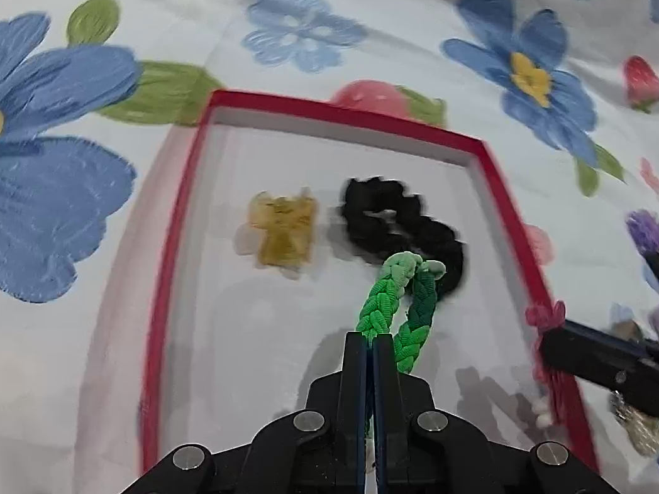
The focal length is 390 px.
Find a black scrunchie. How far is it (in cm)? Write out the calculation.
Pixel: (368, 231)
Edge pixels: (344, 192), (463, 268)
Span in pixels = √((463 - 344)² + (268 - 192)²) = 141 px
Real span ≈ 8.6 cm
Depth = focal length × real span / span in pixels = 390 × 8.6 / 141 = 23.8 cm
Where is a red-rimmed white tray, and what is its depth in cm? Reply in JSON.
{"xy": [239, 342], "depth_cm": 17.2}
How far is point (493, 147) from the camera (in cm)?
33.5
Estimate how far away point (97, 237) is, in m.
0.162
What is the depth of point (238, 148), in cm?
23.8
